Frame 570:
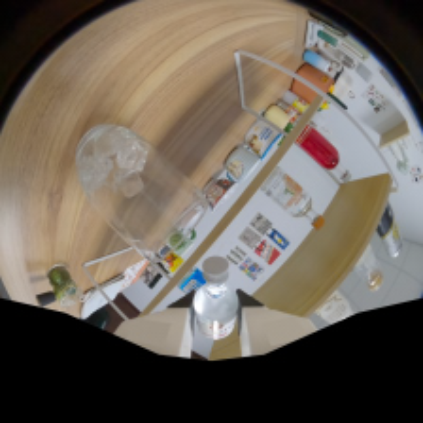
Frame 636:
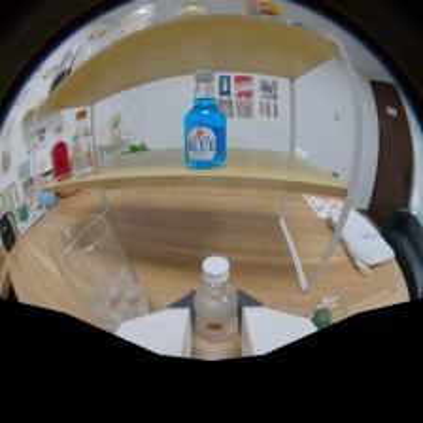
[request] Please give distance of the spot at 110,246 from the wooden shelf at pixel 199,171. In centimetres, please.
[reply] 9.5
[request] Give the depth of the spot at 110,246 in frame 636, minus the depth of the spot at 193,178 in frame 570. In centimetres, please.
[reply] -35.4
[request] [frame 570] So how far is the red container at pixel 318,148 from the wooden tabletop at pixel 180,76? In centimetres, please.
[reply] 20.2
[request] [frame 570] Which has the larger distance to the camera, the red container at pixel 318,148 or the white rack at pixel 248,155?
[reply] white rack
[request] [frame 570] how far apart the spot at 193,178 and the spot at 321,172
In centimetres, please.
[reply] 196.8
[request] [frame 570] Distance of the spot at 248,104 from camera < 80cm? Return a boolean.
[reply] True
